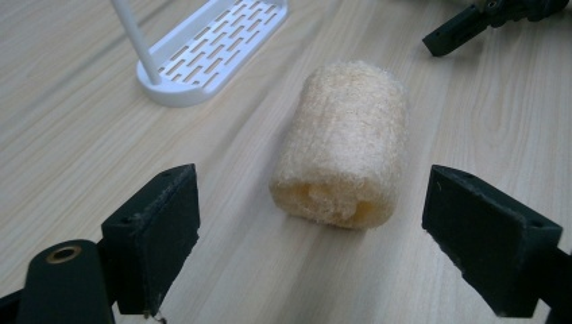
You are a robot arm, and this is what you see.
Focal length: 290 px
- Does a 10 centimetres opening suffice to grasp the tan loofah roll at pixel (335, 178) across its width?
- yes
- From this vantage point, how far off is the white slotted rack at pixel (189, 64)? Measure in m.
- around 0.25 metres
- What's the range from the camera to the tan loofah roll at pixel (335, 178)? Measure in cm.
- around 12 centimetres
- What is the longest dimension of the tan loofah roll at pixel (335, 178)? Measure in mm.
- around 85 millimetres
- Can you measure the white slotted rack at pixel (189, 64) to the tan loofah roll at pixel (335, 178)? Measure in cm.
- around 18 centimetres
